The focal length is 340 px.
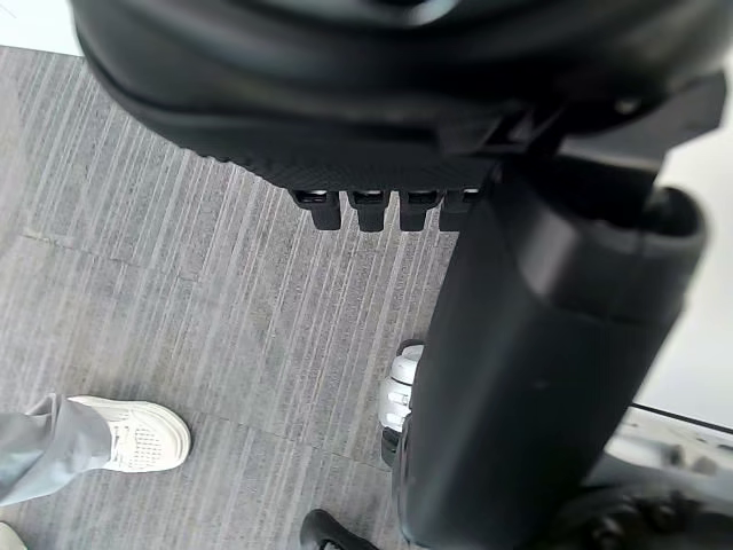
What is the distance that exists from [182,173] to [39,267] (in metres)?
0.37

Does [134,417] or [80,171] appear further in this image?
[80,171]

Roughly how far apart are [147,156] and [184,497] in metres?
0.69

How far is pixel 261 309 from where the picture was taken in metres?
0.67

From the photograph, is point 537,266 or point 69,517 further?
point 69,517

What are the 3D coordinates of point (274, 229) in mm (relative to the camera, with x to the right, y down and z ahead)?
(-216, -124, 687)

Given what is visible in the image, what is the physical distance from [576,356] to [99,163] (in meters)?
0.98

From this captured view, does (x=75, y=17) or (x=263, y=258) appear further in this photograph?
(x=263, y=258)

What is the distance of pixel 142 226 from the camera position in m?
0.71

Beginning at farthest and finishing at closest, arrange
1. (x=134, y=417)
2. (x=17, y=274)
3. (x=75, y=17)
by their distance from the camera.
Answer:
(x=17, y=274)
(x=134, y=417)
(x=75, y=17)

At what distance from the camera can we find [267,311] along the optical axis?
669 mm

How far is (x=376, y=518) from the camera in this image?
23.54 inches

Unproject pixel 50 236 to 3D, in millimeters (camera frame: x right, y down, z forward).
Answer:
(-706, -117, 725)

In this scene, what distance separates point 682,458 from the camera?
0.08m

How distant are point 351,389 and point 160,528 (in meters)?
0.45

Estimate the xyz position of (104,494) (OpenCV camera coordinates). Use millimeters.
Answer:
(-539, 394, 659)

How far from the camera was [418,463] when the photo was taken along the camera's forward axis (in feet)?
0.23

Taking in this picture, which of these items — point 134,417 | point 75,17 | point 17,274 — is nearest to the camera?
point 75,17

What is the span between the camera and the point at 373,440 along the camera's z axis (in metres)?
0.62

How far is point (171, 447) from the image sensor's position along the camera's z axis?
0.62m

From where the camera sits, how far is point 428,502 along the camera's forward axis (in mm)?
70

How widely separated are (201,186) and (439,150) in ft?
2.58

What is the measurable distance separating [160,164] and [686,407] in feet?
2.99
